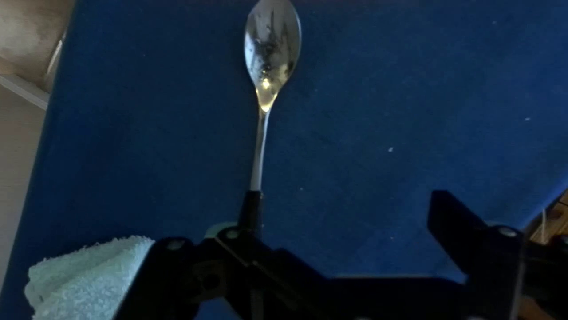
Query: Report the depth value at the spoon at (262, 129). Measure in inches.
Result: 8.3 in
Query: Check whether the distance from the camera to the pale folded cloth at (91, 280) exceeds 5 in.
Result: Yep
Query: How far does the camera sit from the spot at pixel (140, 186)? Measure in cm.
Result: 22.4 cm
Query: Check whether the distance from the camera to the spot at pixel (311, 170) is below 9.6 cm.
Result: Nope
